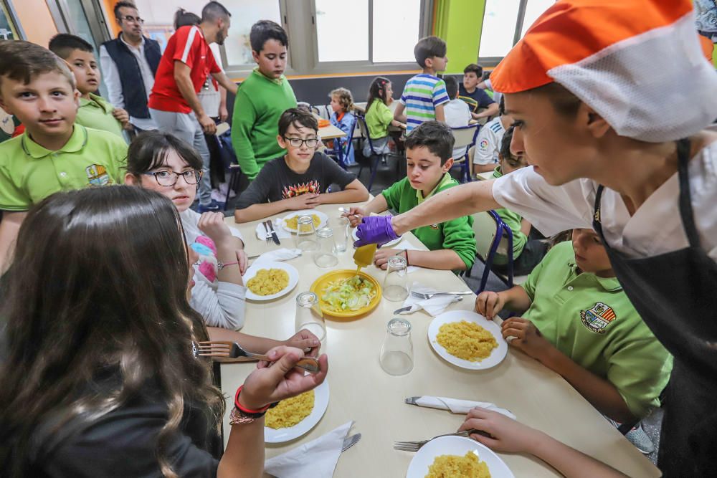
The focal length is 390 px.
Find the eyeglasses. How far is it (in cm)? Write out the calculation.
Location: (175, 177)
Edge pixels: (143, 173), (201, 176)
Apparent size = sqrt((201 - 143)^2 + (176 - 173)^2) = 58 px
Physical size: about 16.2 cm
Depth = focal length * physical size / apparent size = 390 * 16.2 / 58 = 108.9 cm
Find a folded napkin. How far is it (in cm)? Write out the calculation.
Location: (459, 405)
Edge pixels: (416, 400), (515, 416)
Apparent size = sqrt((515 - 416)^2 + (416 - 400)^2) = 100 px
Physical size: about 17.8 cm
Depth = focal length * physical size / apparent size = 390 * 17.8 / 100 = 69.4 cm
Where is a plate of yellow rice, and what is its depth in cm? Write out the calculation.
Location: (467, 340)
Edge pixels: (428, 326), (506, 353)
Apparent size = sqrt((506 - 428)^2 + (353 - 326)^2) = 83 px
Physical size: about 17.3 cm
Depth = focal length * physical size / apparent size = 390 * 17.3 / 83 = 81.3 cm
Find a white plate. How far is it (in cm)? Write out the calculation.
Location: (479, 321)
Edge pixels: (430, 324), (505, 353)
Apparent size = sqrt((505 - 430)^2 + (353 - 324)^2) = 80 px
Physical size: about 17.3 cm
Depth = focal length * physical size / apparent size = 390 * 17.3 / 80 = 84.3 cm
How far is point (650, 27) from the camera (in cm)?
47.5
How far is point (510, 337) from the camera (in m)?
0.82
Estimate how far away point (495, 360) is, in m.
0.78
